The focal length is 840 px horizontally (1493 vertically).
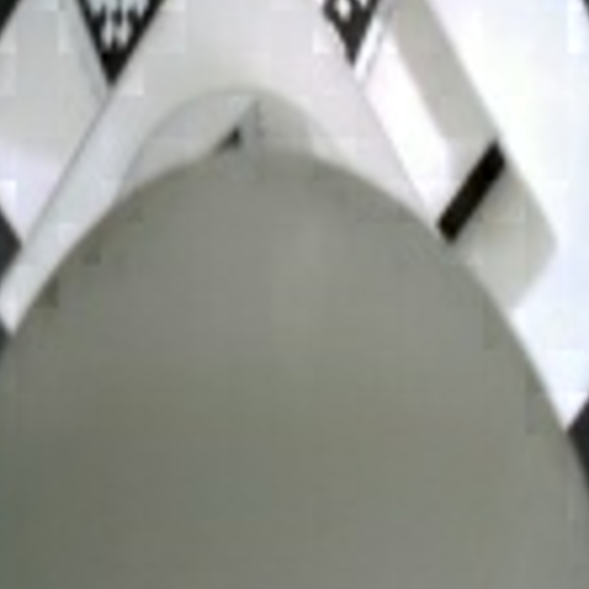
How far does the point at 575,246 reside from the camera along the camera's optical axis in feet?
0.598

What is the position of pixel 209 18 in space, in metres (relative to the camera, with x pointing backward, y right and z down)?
(-0.131, -0.013, -0.025)

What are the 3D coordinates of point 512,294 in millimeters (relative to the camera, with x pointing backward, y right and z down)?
(-183, 45, 0)

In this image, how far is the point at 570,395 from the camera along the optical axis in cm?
19.0

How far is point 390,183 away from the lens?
5.59 inches

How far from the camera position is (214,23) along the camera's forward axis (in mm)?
131

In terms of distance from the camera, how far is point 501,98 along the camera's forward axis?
0.172m

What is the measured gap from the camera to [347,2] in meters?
0.180

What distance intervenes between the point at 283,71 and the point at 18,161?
8.0 centimetres

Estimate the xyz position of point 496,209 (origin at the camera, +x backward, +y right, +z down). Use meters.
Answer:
(-0.187, 0.043, -0.011)

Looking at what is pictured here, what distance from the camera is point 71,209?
0.446 feet

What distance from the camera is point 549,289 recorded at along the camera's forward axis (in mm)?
184

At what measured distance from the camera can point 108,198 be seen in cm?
13.6
